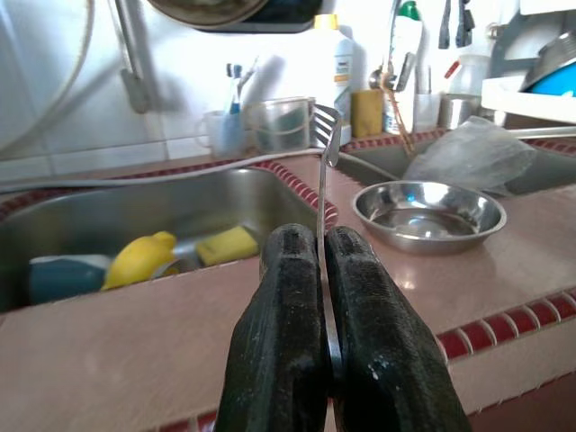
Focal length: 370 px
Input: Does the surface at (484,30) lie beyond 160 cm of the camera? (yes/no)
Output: No.
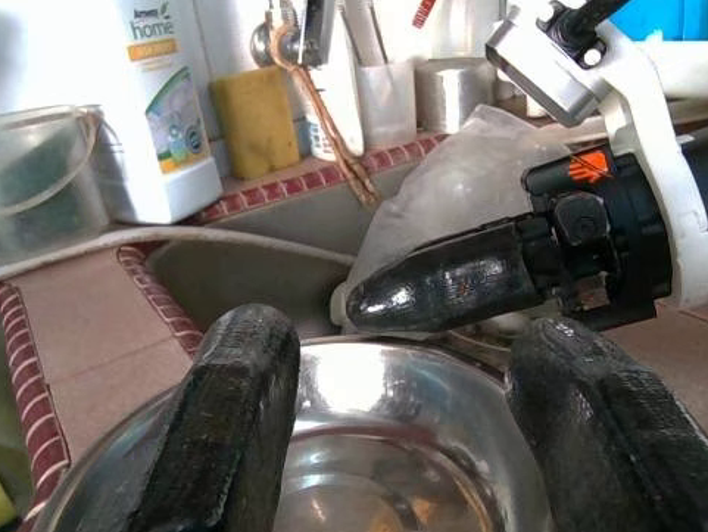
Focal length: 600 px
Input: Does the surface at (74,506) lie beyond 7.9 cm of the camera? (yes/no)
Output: Yes.
